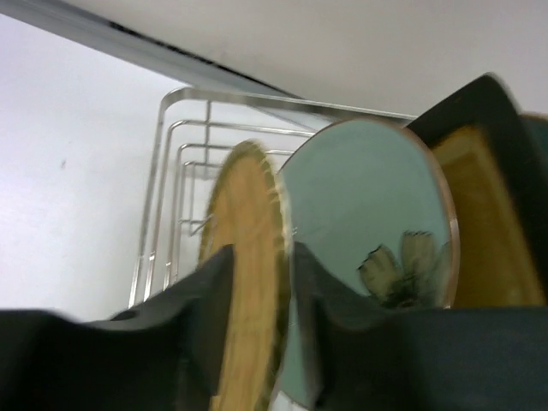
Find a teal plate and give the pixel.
(534, 145)
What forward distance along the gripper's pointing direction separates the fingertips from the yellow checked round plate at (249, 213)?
roughly 0.034 metres
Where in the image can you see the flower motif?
(418, 254)
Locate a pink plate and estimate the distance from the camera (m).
can't see any pink plate
